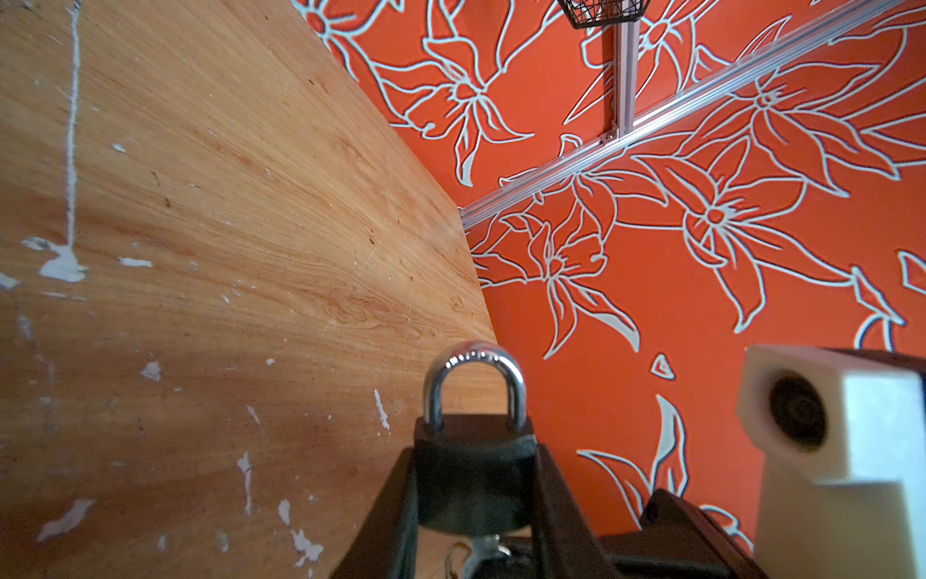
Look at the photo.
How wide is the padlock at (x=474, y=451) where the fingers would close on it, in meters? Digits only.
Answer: 0.031
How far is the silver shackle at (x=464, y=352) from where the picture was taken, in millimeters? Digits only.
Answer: 80
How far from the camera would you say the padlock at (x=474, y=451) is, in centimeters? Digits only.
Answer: 8.1
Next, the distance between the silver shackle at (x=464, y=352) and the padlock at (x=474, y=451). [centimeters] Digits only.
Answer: 2.3
